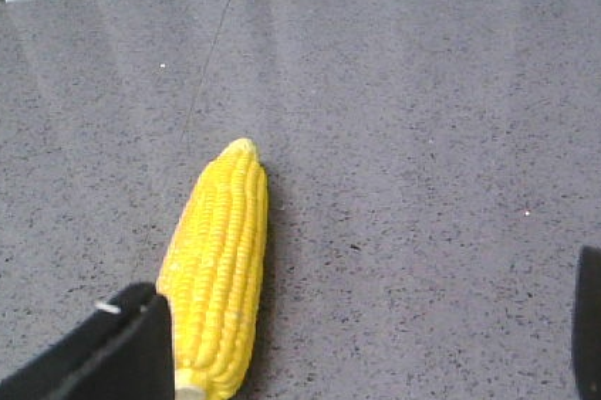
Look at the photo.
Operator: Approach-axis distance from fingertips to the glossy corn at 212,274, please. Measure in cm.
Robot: 18.6 centimetres.
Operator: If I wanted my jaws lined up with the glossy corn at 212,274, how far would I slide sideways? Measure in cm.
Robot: Left 7.5 centimetres.
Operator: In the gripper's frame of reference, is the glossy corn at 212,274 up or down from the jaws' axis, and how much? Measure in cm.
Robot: Down 10.5 centimetres.
